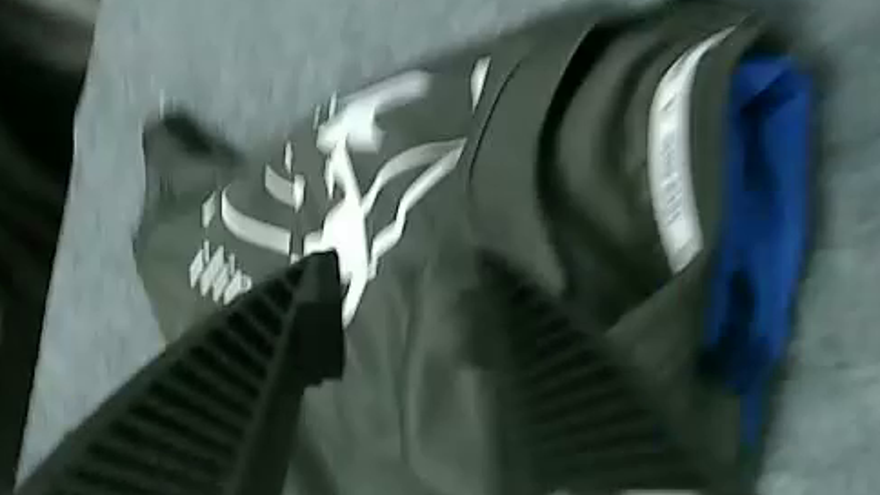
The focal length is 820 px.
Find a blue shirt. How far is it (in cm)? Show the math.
Pixel: (764, 206)
Opposite edges: (740, 441), (783, 54)
Size in the image = sqrt((783 - 740)^2 + (441 - 54)^2) = 389 px
Actual size: about 11.6 cm
Distance = focal length * actual size / size in the image = 820 * 11.6 / 389 = 24.5 cm
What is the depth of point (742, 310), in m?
0.24
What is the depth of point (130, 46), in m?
0.46
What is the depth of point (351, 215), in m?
0.29
